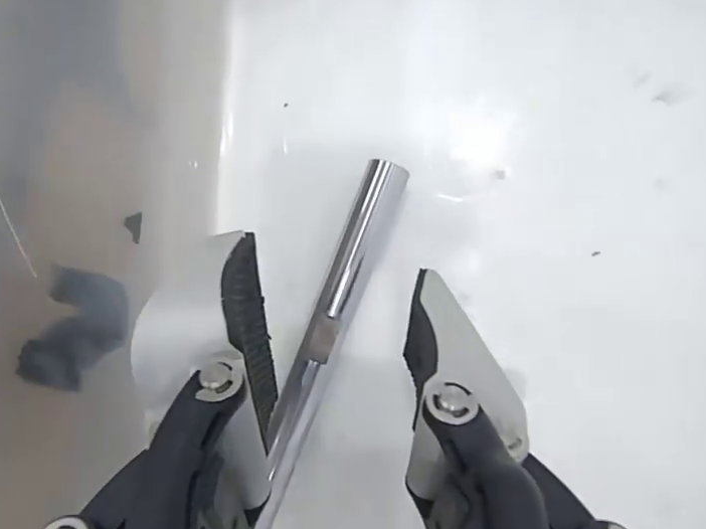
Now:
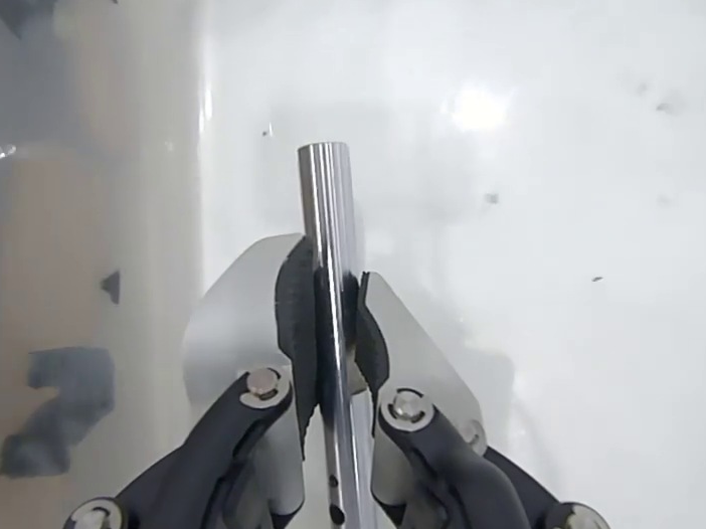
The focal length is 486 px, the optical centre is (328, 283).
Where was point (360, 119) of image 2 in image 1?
[377, 96]
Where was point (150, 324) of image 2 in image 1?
[164, 271]
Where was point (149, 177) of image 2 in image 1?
[175, 133]
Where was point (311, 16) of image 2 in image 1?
[337, 0]
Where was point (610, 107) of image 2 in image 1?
[612, 97]
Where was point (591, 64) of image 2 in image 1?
[596, 57]
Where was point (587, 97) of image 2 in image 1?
[591, 86]
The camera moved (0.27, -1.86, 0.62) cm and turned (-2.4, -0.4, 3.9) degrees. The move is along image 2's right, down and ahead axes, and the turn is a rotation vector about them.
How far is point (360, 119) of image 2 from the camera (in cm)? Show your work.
Same point in image 1: (377, 96)
Lens distortion: small
With the camera's turn undone = (377, 96) rotated by (2.4, 0.4, -3.9) degrees = (368, 69)
Shift in y = 69 - 119 = -50 px
Pixels from centre = 69 - 283 = -214 px
Depth = (focal length * move down - pixels from centre * move ahead) / shift = (486 * (-1.86) - (-214) * 0.62) / (-50) = (-903.96 - (-132.68)) / (-50) = -771.28 / (-50) = 15.4 cm
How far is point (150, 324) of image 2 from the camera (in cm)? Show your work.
Same point in image 1: (164, 271)
Lens distortion: small
With the camera's turn undone = (164, 271) rotated by (2.4, 0.4, -3.9) degrees = (166, 262)
Shift in y = 262 - 324 = -62 px
Pixels from centre = 262 - 283 = -21 px
Depth = (focal length * move down - pixels from centre * move ahead) / shift = (486 * (-1.86) - (-21) * 0.62) / (-62) = (-903.96 - (-13.02)) / (-62) = -890.94 / (-62) = 14.4 cm
